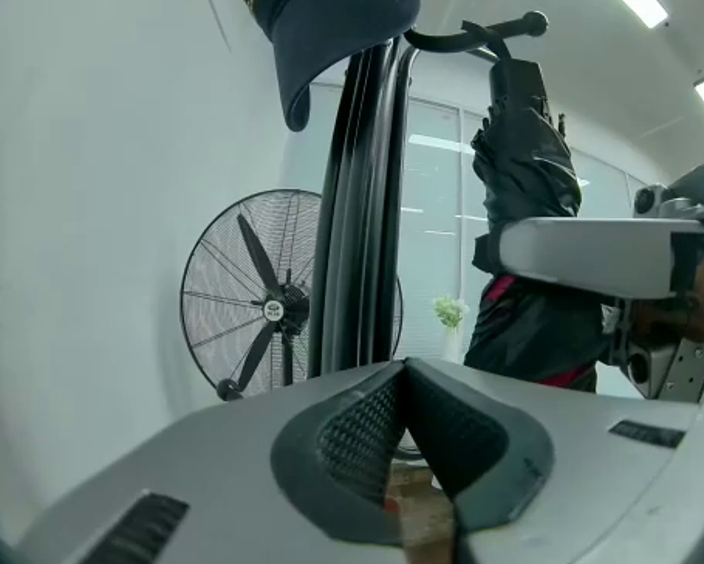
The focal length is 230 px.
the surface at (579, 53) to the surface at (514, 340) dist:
2.78 meters
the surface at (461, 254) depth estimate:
1.32 meters
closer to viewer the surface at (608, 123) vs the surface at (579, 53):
The surface at (579, 53)
